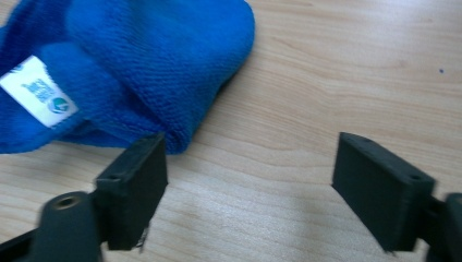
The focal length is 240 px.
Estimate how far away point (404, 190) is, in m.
0.062
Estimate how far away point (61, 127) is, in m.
0.115
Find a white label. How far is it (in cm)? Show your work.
Position in the image: (27, 83)
Endpoints: (16, 67), (58, 121)
Size in the image = √((58 - 16)² + (121 - 67)²) = 68 px
Physical size ≈ 3.3 cm
Depth = focal length · physical size / size in the image = 240 · 3.3 / 68 = 11.6 cm
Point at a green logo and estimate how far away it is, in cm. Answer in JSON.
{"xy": [58, 105], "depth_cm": 11.4}
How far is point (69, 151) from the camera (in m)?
0.138
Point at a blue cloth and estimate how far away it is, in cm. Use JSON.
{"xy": [142, 57], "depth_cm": 10.2}
